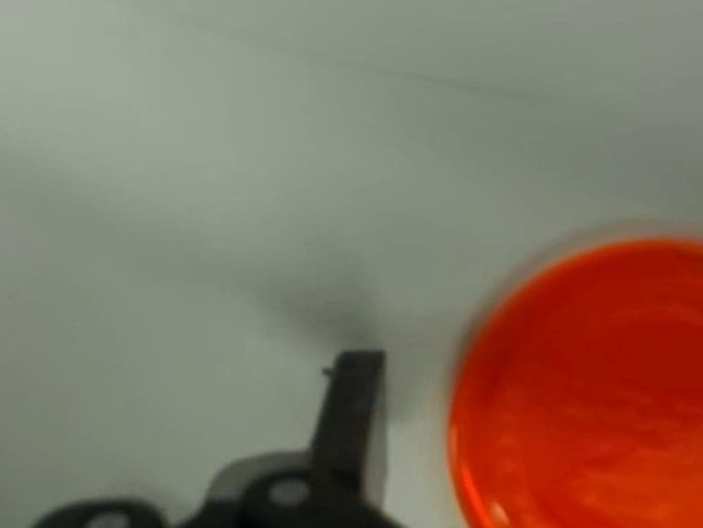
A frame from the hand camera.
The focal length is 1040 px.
Question: At what distance from the camera does the spot at pixel 307,340 appear (millimetres)? A rough figure will do. Tell me briefly.
Answer: 169 millimeters, roughly.

Question: Tell me how far into the scene the spot at pixel 538,307 sits, measured from the camera. [millimetres] A rough figure will do. Tell me briefly.
Answer: Approximately 160 millimeters.

Question: From where this photo was taken, how far away is the spot at pixel 508,64 (millimetres)? A rough figure will do. Tell me briefly.
Answer: Roughly 155 millimeters.

Question: From the camera, how far is the spot at pixel 283,326 (millimetres)? A rough figure will do. Tell me briefly.
Answer: Maybe 169 millimeters.

